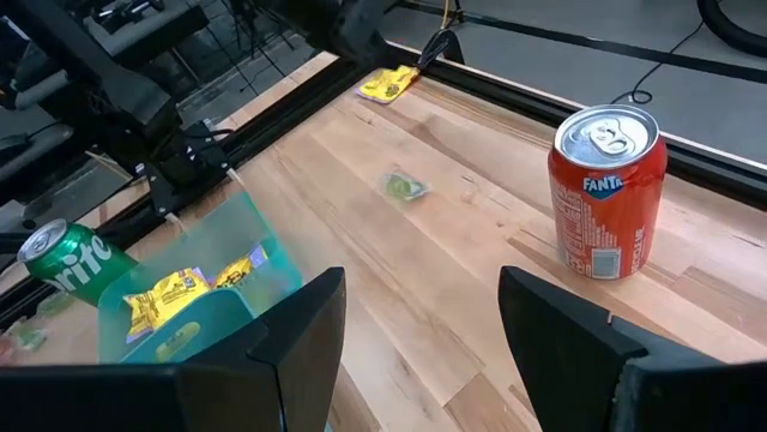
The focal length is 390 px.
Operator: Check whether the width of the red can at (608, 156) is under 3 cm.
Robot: No
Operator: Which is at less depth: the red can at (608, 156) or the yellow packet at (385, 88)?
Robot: The red can
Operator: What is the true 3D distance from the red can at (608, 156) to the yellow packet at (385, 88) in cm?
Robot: 42.5 cm
